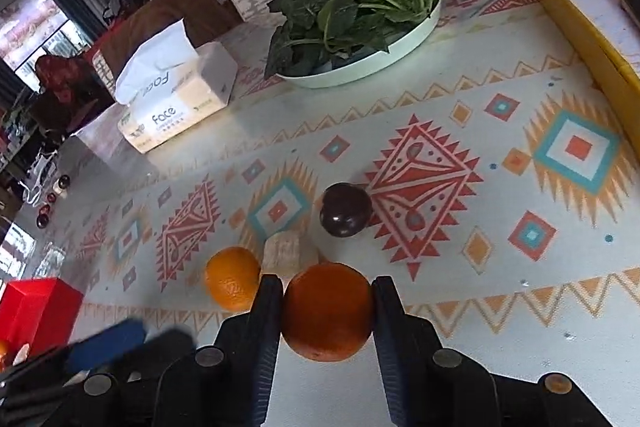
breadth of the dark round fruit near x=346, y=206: 2.6 cm.
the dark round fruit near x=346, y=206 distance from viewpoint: 18.8 cm.
